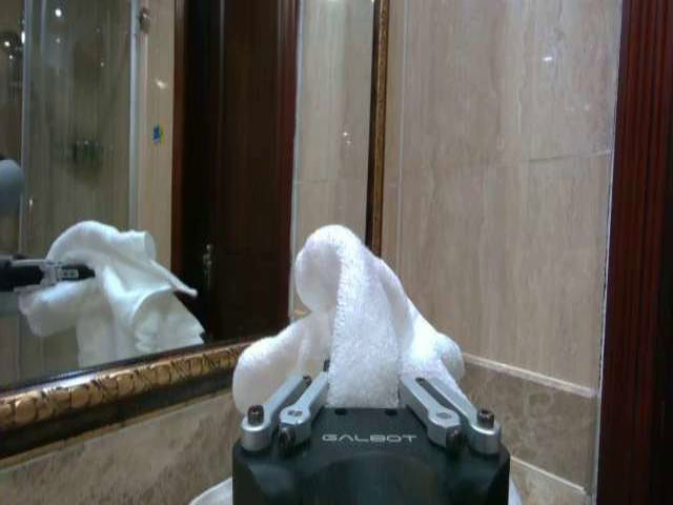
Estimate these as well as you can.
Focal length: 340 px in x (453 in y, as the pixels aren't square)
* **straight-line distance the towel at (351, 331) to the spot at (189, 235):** 1370mm
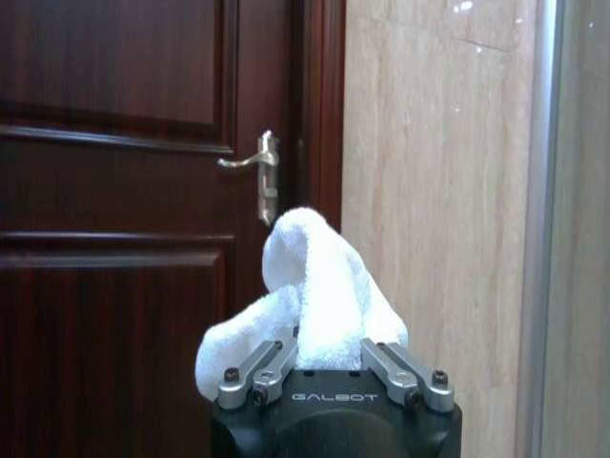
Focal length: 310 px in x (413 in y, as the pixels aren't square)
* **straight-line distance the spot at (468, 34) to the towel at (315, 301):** 717mm
